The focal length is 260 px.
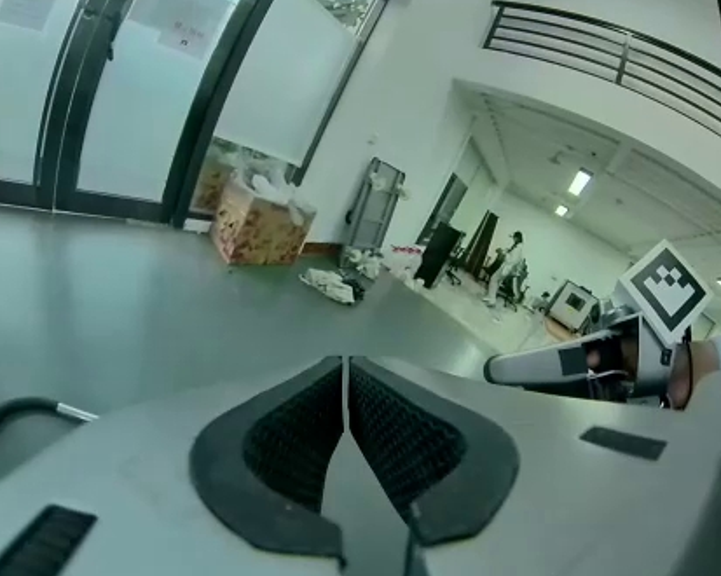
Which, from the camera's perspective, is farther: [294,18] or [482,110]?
[482,110]

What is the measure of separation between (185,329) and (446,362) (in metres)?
1.702

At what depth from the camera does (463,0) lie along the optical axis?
1.632 m

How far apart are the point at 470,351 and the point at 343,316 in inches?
49.21

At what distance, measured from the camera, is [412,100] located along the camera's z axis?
2.141 m

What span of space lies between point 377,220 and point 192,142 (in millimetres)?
1874

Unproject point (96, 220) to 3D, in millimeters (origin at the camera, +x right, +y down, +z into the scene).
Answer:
(-1596, -329, 1132)

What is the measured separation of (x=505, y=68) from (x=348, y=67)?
1.772 metres

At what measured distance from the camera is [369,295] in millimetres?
2348

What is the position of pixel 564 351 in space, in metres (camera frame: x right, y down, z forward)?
(0.147, 0.051, 0.170)

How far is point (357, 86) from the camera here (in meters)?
1.733

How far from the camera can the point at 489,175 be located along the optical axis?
6.035 meters

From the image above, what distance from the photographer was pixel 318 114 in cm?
186.2

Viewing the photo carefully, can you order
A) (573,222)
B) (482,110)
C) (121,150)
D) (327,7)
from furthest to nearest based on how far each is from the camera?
1. (573,222)
2. (482,110)
3. (327,7)
4. (121,150)

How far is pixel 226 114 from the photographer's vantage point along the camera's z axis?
4.469 ft

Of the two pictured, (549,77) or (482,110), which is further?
(482,110)

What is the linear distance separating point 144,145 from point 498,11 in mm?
3957

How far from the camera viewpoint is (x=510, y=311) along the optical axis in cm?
582.5

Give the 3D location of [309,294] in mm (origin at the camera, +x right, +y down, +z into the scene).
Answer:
(-355, 49, 1857)

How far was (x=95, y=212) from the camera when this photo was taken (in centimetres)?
111.5

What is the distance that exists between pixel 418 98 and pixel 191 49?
81.77 inches

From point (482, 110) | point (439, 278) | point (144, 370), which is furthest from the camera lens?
point (439, 278)
